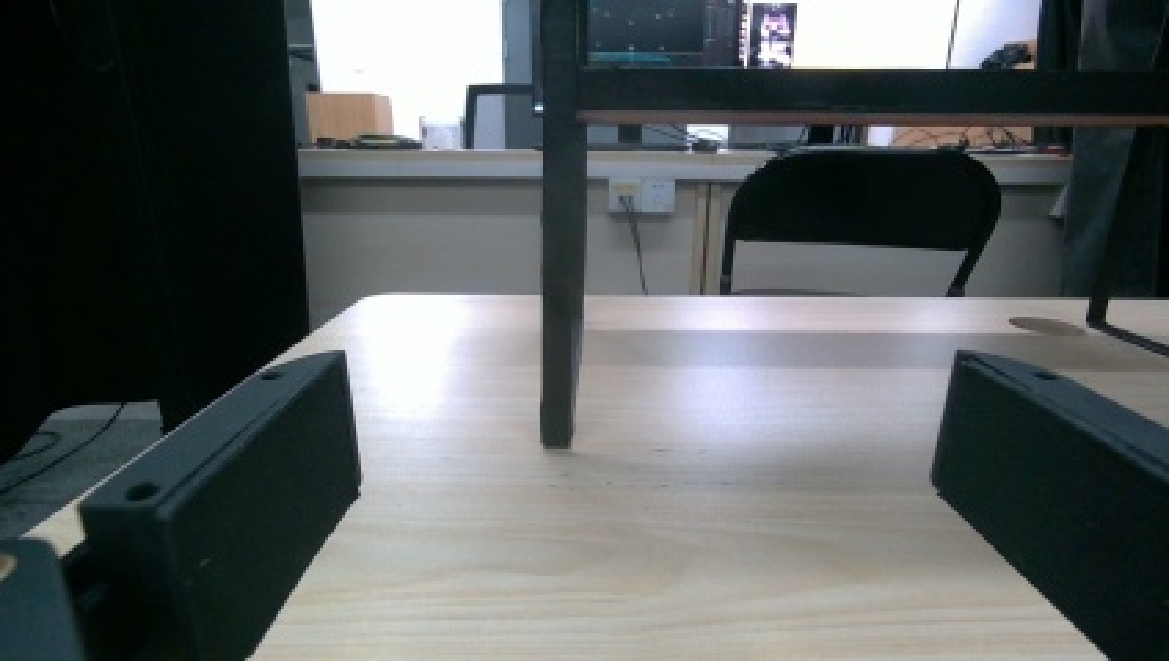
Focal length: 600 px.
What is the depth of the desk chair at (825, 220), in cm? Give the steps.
True span ~ 42.2 cm
Edges: (729, 219), (997, 222)
Apparent span = sqrt((997 - 729)**2 + (222 - 219)**2) = 268 px
Depth = focal length * true span / apparent span = 600 * 42.2 / 268 = 94.5 cm
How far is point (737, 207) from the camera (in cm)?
101.9
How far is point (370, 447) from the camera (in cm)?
29.9
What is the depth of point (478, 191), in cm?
142.2
